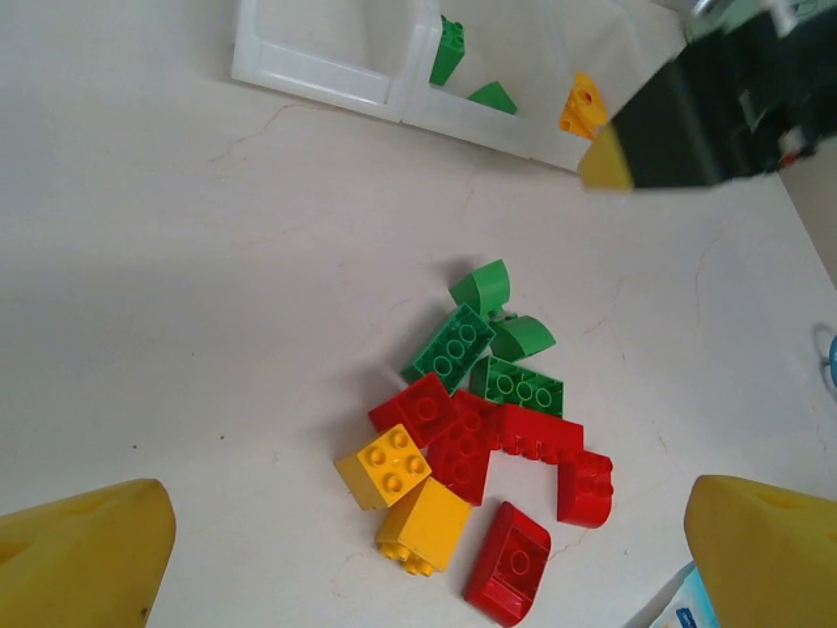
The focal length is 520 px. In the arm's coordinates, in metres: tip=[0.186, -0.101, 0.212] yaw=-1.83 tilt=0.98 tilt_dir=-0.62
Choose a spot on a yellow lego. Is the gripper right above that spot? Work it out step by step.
Yellow lego: at (379, 474)
Where the gripper would land: (243, 536)
Error right in the image ≈ 0.057 m
Error up in the image ≈ 0.028 m
Image right, in the arm's axes = (cos(yaw), sin(yaw)) = (cos(-1.83), sin(-1.83)) = (-0.256, -0.967)
Image up, in the arm's axes = (-sin(yaw), cos(yaw)) = (0.967, -0.256)
Move = error right × image right + error up × image up = 0.057 × (-0.256, -0.967) + 0.028 × (0.967, -0.256) = (0.012, -0.062) m
Goal = tip + move = (0.186, -0.101) + (0.012, -0.062) = (0.198, -0.163) m
Length of the move = √(0.012² + (-0.062)²) = 0.063 m
Lined up (within 0.02 m)? 0.063 ≥ 0.02, so no
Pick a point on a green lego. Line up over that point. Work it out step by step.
Green lego: at (451, 352)
Where the gripper would land: (243, 536)
Error right in the image ≈ 0.112 m
Error up in the image ≈ 0.109 m
Image right, in the arm's axes = (cos(yaw), sin(yaw)) = (cos(-1.83), sin(-1.83)) = (-0.256, -0.967)
Image up, in the arm's axes = (-sin(yaw), cos(yaw)) = (0.967, -0.256)
Move = error right × image right + error up × image up = 0.112 × (-0.256, -0.967) + 0.109 × (0.967, -0.256) = (0.077, -0.136) m
Goal = tip + move = (0.186, -0.101) + (0.077, -0.136) = (0.263, -0.237) m
Length of the move = √(0.077² + (-0.136)²) = 0.156 m
Lined up before moving (within 0.02 m)? 0.156 ≥ 0.02, so no
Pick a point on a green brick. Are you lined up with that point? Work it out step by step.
Green brick: at (451, 45)
Where the gripper would land: (243, 536)
Error right in the image ≈ 0.104 m
Error up in the image ≈ 0.361 m
Image right, in the arm's axes = (cos(yaw), sin(yaw)) = (cos(-1.83), sin(-1.83)) = (-0.256, -0.967)
Image up, in the arm's axes = (-sin(yaw), cos(yaw)) = (0.967, -0.256)
Move = error right × image right + error up × image up = 0.104 × (-0.256, -0.967) + 0.361 × (0.967, -0.256) = (0.322, -0.193) m
Goal = tip + move = (0.186, -0.101) + (0.322, -0.193) = (0.508, -0.294) m
Length of the move = √(0.322² + (-0.193)²) = 0.375 m
Lined up (within 0.02 m)? 0.375 ≥ 0.02, so no
